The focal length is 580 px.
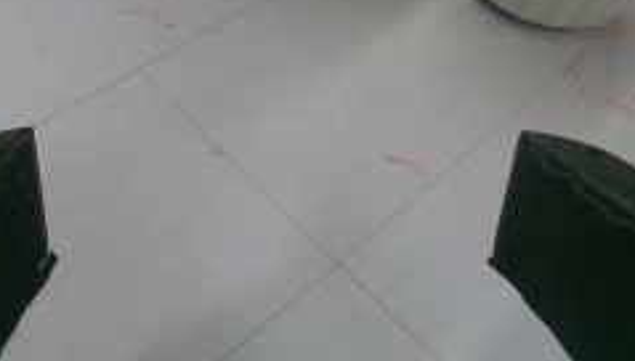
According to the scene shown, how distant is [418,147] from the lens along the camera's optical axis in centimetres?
18.7

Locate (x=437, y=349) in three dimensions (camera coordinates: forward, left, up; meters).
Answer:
(0.149, -0.030, -0.043)

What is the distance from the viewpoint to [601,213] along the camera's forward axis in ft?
0.262

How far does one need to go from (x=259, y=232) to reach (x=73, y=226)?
5.1cm

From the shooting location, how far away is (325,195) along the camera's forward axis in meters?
0.171

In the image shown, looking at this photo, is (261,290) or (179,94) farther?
(179,94)

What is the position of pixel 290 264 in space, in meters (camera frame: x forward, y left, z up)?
(0.156, 0.008, -0.023)

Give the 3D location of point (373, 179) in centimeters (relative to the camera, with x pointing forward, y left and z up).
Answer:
(17.7, -1.6, 0.0)

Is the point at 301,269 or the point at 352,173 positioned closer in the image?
the point at 301,269

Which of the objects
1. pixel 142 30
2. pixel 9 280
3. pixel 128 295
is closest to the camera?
pixel 9 280

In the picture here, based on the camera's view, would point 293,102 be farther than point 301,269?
Yes

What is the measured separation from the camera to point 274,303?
14.8cm

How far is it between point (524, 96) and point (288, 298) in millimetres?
112

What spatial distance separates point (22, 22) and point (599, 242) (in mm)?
188

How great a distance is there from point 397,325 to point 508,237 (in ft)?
0.195

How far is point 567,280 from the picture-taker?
0.287ft

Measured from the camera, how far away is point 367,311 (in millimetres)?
152

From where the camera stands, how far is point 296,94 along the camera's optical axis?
0.192m

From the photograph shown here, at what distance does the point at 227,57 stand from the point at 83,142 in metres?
0.058

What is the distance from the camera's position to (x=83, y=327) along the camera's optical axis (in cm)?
13.5

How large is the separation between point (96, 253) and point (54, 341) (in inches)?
1.01

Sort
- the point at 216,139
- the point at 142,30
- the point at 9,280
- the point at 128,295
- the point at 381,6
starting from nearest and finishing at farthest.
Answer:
1. the point at 9,280
2. the point at 128,295
3. the point at 216,139
4. the point at 142,30
5. the point at 381,6

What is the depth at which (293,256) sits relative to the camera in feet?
0.516
